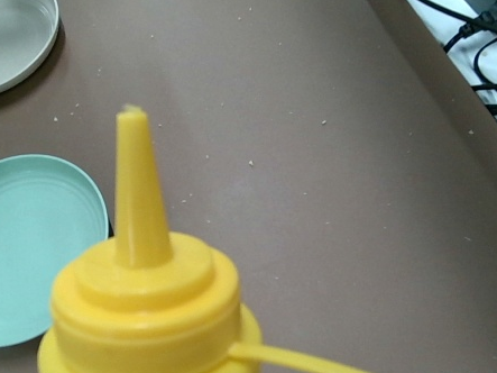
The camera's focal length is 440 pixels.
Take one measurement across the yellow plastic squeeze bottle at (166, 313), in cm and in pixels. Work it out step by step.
Actual span: about 4.4 cm
Endpoints: (52, 307), (254, 318)
Apparent span = sqrt((254 - 52)^2 + (318 - 307)^2) = 202 px
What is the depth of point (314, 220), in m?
0.409
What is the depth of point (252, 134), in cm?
45.4
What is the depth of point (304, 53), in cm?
48.4
